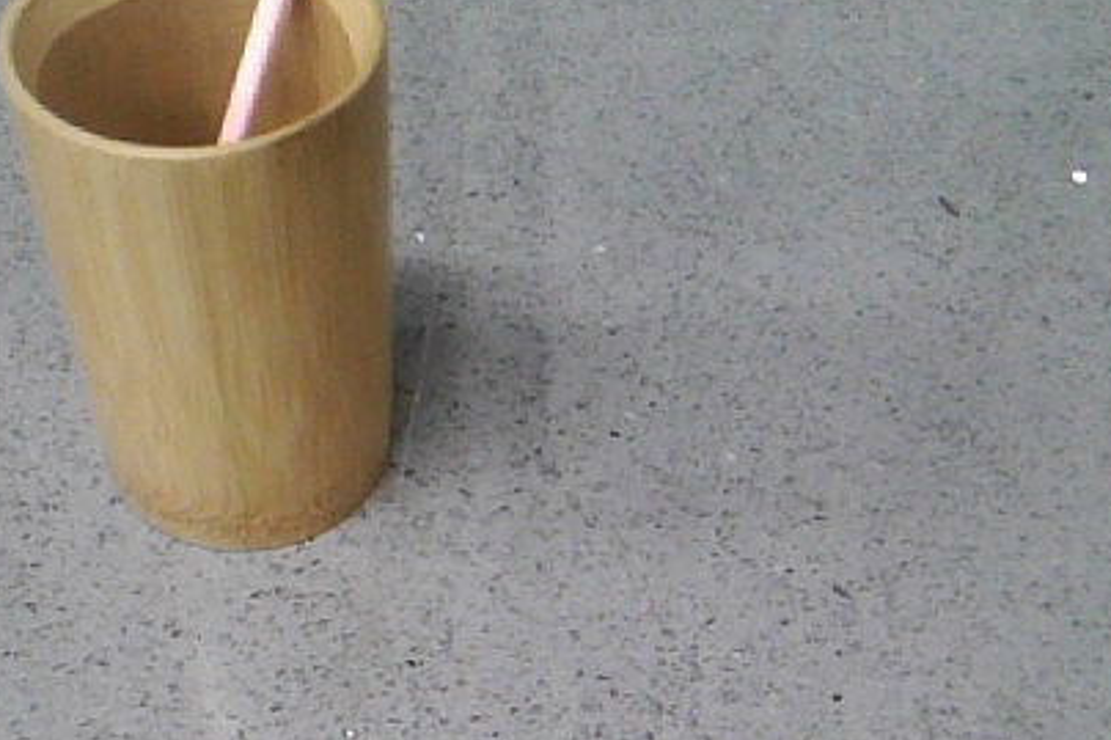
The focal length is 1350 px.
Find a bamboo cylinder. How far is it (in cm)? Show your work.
Pixel: (221, 273)
Opposite edges: (46, 241), (390, 234)
Size in the image = √((390 − 46)² + (241 − 234)²) = 344 px
Physical size ≈ 7.4 cm
Depth = focal length × physical size ÷ size in the image = 1350 × 7.4 ÷ 344 = 29.0 cm
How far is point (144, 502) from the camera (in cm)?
35.4
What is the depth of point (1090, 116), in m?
0.501
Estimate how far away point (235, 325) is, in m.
0.291
